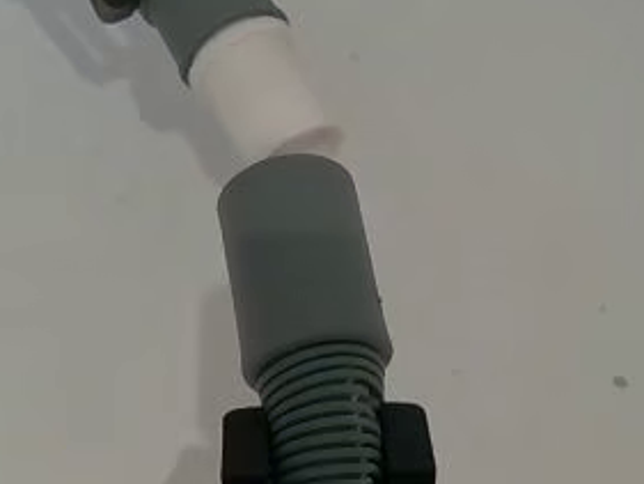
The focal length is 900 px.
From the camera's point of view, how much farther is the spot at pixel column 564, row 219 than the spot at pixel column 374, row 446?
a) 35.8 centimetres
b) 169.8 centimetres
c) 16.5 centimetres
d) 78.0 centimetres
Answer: c
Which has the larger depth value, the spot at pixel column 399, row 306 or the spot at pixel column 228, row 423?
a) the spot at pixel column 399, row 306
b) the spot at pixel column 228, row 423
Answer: a
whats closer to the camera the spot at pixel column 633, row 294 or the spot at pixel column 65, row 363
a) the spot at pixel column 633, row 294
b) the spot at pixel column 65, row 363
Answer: b
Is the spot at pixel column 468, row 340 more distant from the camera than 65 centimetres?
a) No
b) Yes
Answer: a
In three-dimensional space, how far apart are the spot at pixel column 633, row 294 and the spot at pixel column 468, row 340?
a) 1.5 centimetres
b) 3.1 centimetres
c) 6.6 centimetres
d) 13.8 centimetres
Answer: c
